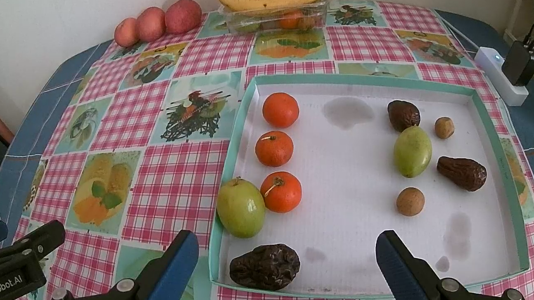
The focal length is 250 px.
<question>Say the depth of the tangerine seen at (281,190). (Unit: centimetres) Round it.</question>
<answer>21 centimetres</answer>
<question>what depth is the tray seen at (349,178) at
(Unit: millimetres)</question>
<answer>237 millimetres</answer>
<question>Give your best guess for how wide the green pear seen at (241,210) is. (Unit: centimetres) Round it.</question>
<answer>4 centimetres</answer>
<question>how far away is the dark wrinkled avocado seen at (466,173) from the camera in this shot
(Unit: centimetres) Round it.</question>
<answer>20 centimetres</answer>
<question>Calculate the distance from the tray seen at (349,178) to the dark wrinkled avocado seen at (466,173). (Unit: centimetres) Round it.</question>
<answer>12 centimetres</answer>
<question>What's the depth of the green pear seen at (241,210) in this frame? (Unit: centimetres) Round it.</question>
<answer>19 centimetres</answer>
